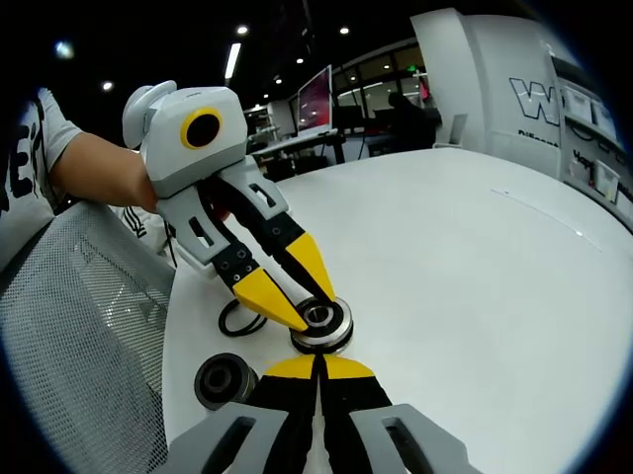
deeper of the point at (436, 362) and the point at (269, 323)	The point at (269, 323).
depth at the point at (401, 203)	12.1 in.
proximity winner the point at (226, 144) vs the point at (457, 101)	The point at (226, 144).
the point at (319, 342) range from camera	4.5 in.
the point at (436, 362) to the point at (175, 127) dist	8.0 in.
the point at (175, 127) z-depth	3.1 in.
